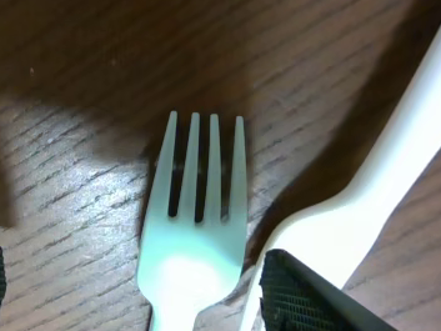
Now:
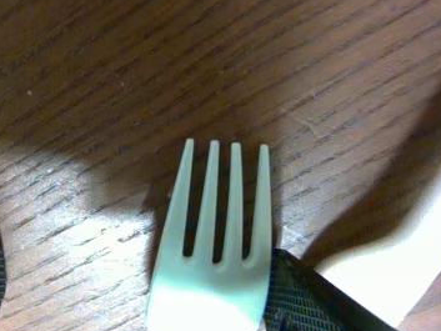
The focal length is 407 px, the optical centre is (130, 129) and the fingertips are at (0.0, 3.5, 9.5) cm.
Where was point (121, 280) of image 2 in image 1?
[114, 245]
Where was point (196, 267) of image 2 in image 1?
[180, 231]
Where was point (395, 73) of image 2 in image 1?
[352, 51]
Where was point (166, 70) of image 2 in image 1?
[152, 50]
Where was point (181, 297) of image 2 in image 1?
[168, 262]
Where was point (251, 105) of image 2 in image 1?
[228, 81]
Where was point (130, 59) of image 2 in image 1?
[120, 40]
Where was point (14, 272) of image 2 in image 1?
[17, 238]
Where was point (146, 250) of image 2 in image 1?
[136, 216]
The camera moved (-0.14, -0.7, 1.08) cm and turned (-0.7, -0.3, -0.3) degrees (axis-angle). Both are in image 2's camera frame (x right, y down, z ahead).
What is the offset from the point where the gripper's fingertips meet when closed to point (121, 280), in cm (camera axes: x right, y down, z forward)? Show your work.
Same point in image 1: (114, 245)
Lens distortion: small
Without the rotation = (114, 245) rotated by (0.7, 0.3, 0.3) degrees = (116, 240)
Disparity in y = 240 - 280 = -40 px
Pixels from centre = 240 - 129 = 111 px
Depth = (focal length × move down - pixels from centre × move ahead) / disparity = (407 × (-0.7) - 111 × 1.08) / (-40) = (-284.9 - 119.88) / (-40) = -404.78 / (-40) = 10.1 cm
Right of the camera = (x - centre x) × depth / focal length = (121 - 130) × 10.1 / 407 = -0.2 cm
Down from the camera = (y - centre y) × depth / focal length = (280 - 129) × 10.1 / 407 = 3.7 cm
From the fingertips = (right, down, depth) - fingertips = (-0.2, 3.7, 10.1) - (0.0, 3.5, 9.5) = (-0.2, 0.2, 0.6) cm
Between the fingers? yes
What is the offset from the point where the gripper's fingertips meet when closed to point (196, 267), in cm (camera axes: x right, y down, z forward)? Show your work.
Same point in image 1: (180, 231)
Lens distortion: small
Without the rotation = (180, 231) rotated by (0.7, 0.3, 0.3) degrees = (181, 226)
Disparity in y = 226 - 267 = -41 px
Pixels from centre = 226 - 129 = 97 px
Depth = (focal length × move down - pixels from centre × move ahead) / disparity = (407 × (-0.7) - 97 × 1.08) / (-41) = (-284.9 - 104.76) / (-41) = -389.66 / (-41) = 9.5 cm
Right of the camera = (x - centre x) × depth / focal length = (196 - 130) × 9.5 / 407 = 1.5 cm
Down from the camera = (y - centre y) × depth / focal length = (267 - 129) × 9.5 / 407 = 3.2 cm
From the fingertips = (right, down, depth) - fingertips = (1.5, 3.2, 9.5) - (0.0, 3.5, 9.5) = (1.5, -0.3, 0.0) cm
Between the fingers? yes
